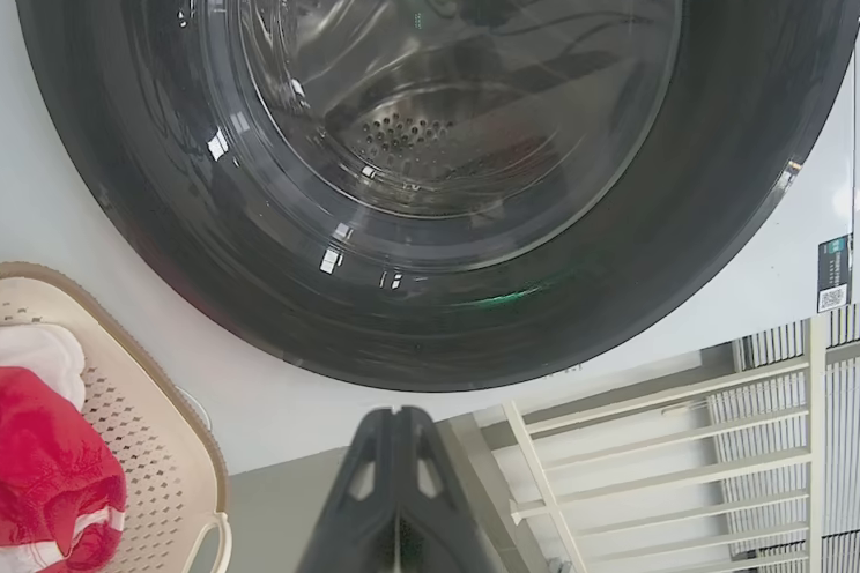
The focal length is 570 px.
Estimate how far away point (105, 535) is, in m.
0.489
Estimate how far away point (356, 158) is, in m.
0.443
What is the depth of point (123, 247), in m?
0.461
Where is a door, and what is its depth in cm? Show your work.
Location: (765, 161)
Opposite edges: (72, 160), (807, 160)
Size in pixels = 807 − 72 = 735 px
Physical size ≈ 47.8 cm
Depth = focal length × physical size ÷ size in pixels = 570 × 47.8 ÷ 735 = 37.1 cm
